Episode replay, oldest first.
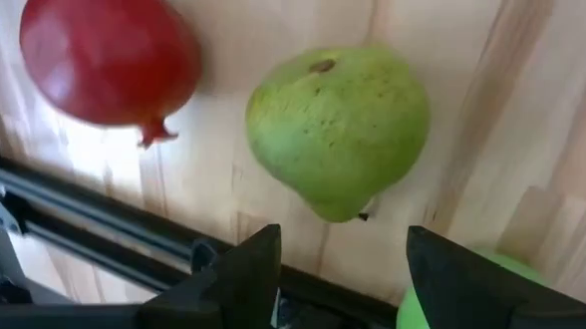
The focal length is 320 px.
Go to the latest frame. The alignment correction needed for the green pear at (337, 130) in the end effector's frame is 0.3 centimeters left and 3.5 centimeters up.
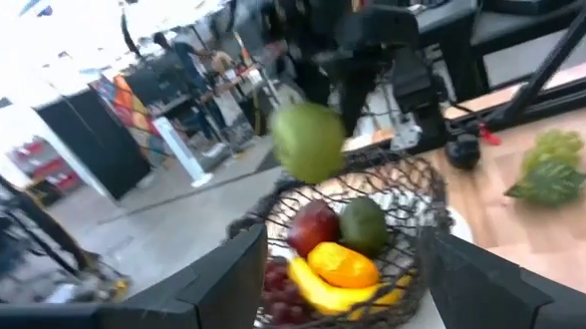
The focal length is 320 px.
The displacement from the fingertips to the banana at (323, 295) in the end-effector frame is 0.2 centimeters left, 18.7 centimeters down and 20.0 centimeters forward.
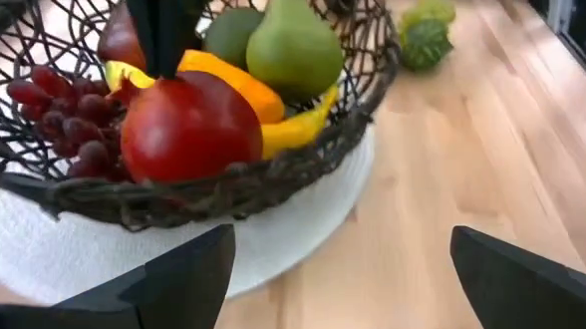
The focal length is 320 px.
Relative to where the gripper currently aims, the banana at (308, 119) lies 1.7 centimeters left and 1.4 centimeters up.
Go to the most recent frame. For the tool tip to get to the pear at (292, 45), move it 2.9 centimeters left, 7.0 centimeters up and 17.2 centimeters forward.
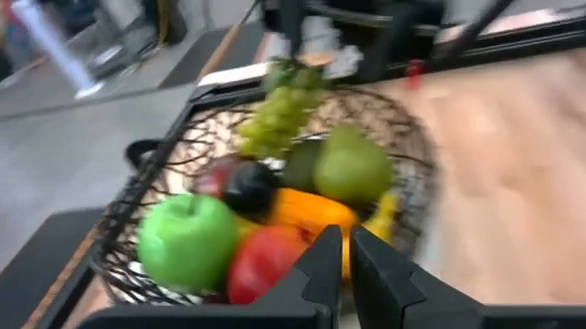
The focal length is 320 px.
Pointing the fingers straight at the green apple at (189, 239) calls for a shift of 10.5 centimeters left and 6.6 centimeters down.
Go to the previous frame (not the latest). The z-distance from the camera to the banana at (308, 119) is 26.0 centimeters.
